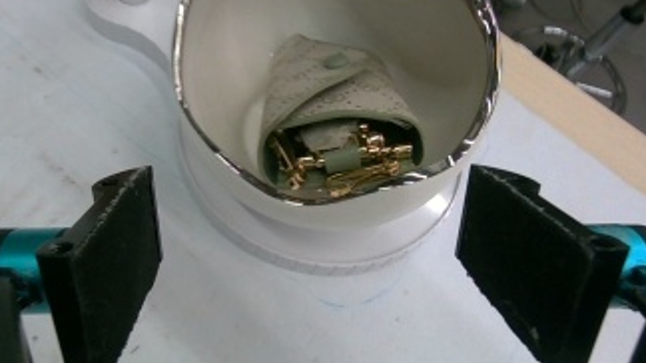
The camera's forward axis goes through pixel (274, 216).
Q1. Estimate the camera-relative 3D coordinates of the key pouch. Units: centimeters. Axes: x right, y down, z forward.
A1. (2.4, -2.6, 15.3)

